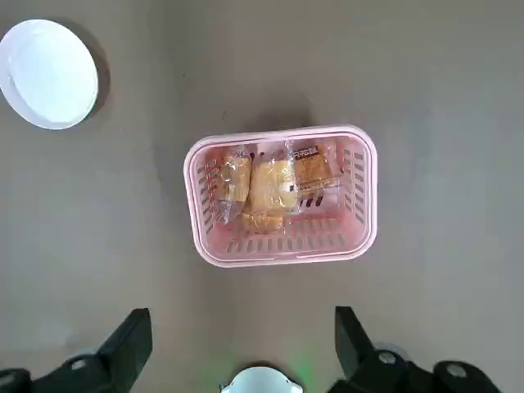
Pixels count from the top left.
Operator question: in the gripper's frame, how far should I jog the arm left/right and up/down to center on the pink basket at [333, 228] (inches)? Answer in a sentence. In the end effector's frame, pointing the fingers straight at the pink basket at [333, 228] calls for a shift of 5.2 in right and 1.8 in down.
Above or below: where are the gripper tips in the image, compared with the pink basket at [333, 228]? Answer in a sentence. In the image, the gripper tips are below the pink basket at [333, 228].
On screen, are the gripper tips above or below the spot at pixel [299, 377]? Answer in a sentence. The gripper tips appear above the spot at pixel [299, 377] in the image.
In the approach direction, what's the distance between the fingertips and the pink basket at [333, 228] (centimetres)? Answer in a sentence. The pink basket at [333, 228] lies ahead of the gripper tips, along the gripper axis, by 40.2 cm.
